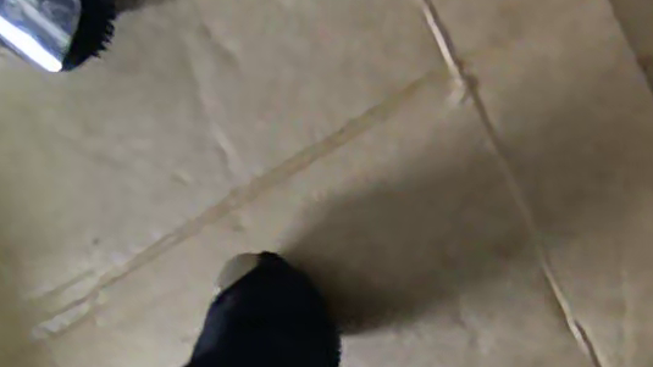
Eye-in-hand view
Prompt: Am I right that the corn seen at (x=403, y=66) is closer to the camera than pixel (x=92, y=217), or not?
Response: Corn not found.

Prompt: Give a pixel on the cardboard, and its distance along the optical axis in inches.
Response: (x=442, y=145), 4.3 inches

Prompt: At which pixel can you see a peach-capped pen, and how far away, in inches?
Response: Peach-capped pen not found.

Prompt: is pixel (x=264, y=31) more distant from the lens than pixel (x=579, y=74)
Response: Yes.

